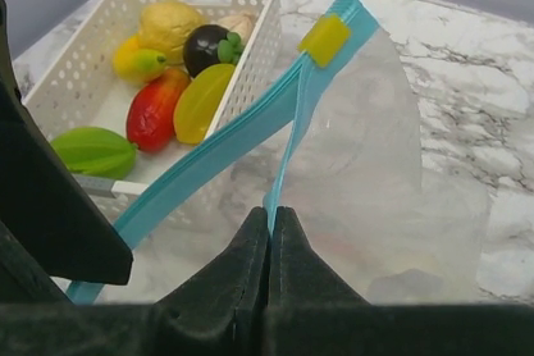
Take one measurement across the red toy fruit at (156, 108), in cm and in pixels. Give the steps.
True size ≈ 4.4 cm
Endpoints: (132, 102), (172, 113)
Size in the image = √((172 − 132)² + (113 − 102)²) = 41 px
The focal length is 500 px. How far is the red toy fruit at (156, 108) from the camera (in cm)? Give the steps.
Depth = focal length × true size ÷ size in the image = 500 × 4.4 ÷ 41 = 53.7 cm
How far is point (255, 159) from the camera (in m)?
0.508
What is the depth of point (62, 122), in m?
0.535
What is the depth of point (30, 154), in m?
0.181
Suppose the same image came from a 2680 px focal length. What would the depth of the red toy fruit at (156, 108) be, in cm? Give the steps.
Depth = focal length × true size ÷ size in the image = 2680 × 4.4 ÷ 41 = 287.6 cm
